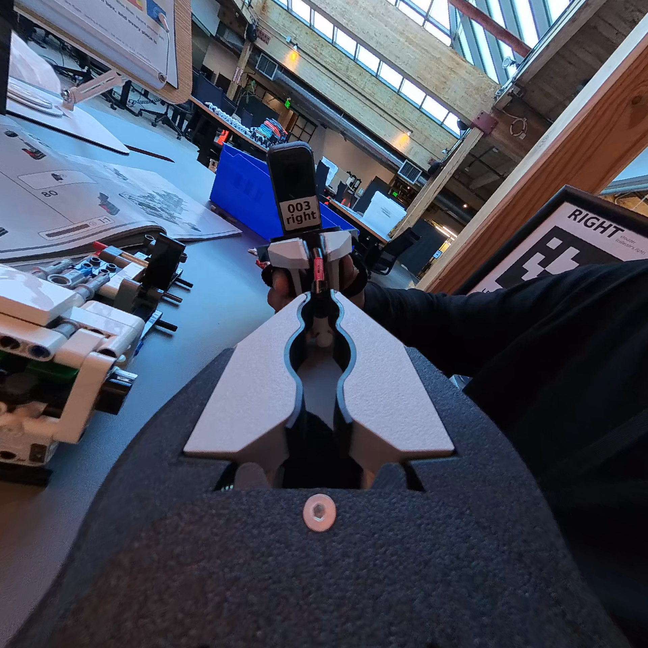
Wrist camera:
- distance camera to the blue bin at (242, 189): 50.5 cm
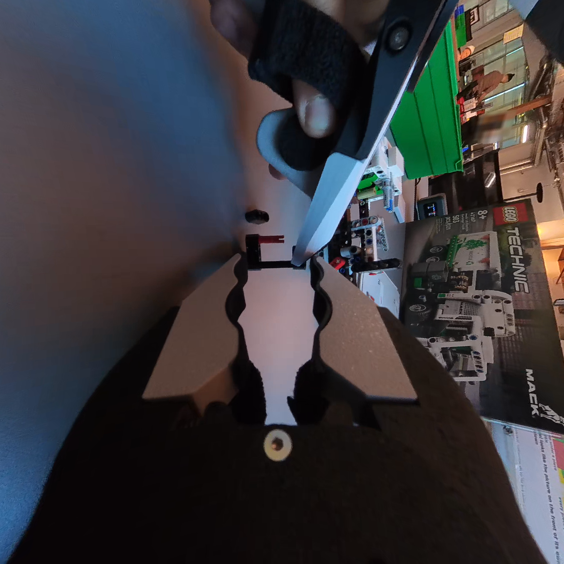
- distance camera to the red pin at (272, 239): 15.1 cm
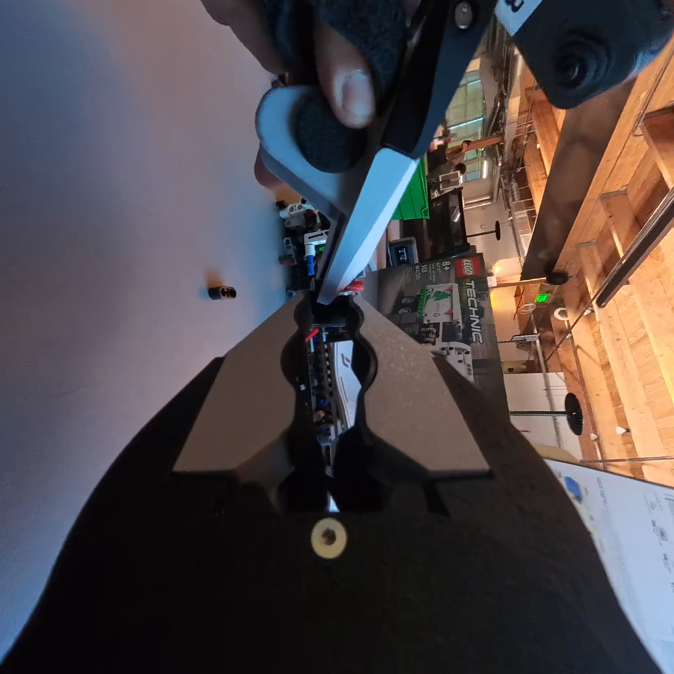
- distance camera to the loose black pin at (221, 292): 17.9 cm
